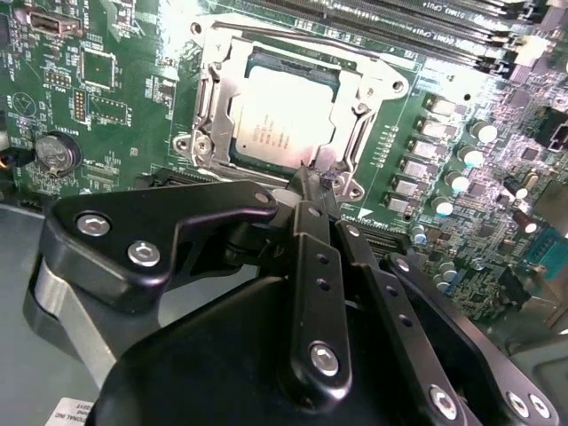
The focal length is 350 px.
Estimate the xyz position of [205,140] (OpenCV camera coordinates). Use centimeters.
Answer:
(-3.8, -3.5, 17.3)

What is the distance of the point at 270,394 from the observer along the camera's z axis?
0.060 meters

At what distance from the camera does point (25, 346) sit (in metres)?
0.139

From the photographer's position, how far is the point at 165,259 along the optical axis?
0.073m

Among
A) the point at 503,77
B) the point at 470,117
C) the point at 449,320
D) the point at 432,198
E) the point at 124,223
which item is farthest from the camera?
the point at 432,198

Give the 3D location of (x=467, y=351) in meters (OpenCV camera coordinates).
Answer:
(0.048, 0.037, 0.091)

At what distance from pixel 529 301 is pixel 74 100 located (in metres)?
0.254

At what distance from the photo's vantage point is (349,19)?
0.480 feet

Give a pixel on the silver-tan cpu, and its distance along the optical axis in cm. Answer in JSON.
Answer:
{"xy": [284, 115], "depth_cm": 16.3}

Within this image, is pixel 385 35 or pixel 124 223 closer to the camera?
pixel 124 223

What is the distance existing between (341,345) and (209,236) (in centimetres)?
4.8

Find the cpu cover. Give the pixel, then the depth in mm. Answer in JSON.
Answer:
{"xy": [212, 98], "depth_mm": 164}

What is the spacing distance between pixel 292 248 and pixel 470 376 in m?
0.055

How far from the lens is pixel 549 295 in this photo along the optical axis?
0.180 meters

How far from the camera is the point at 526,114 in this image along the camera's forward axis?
0.524 feet

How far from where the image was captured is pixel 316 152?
17.1 centimetres

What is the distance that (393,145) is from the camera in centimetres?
17.2

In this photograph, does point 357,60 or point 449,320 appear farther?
point 357,60

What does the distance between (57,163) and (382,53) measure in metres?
0.175
